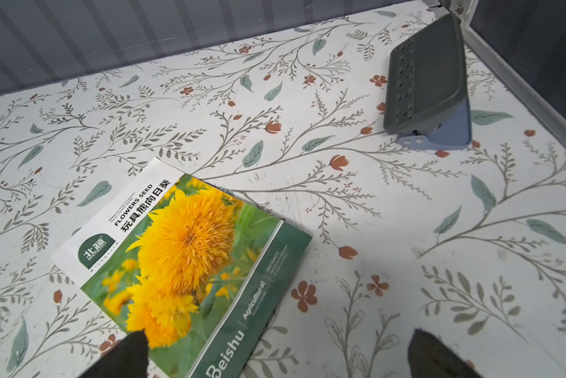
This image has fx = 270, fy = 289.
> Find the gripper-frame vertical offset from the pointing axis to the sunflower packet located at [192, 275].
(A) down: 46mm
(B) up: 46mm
(A)
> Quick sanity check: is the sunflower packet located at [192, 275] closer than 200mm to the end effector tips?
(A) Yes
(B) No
(A)
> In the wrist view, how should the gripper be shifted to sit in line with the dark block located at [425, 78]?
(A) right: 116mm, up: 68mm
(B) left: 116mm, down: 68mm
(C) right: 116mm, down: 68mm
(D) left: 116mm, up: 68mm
(A)
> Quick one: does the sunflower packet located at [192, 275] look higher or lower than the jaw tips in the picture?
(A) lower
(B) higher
(B)
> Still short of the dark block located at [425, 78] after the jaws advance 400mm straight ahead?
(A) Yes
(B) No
(B)
